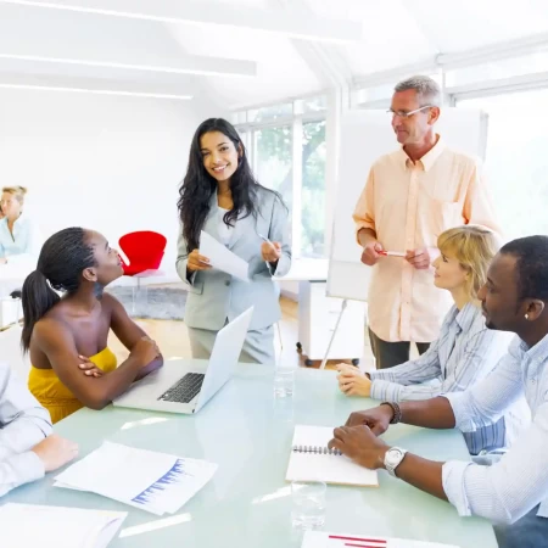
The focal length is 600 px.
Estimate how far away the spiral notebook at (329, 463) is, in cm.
129.7
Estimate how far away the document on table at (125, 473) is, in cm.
124.1
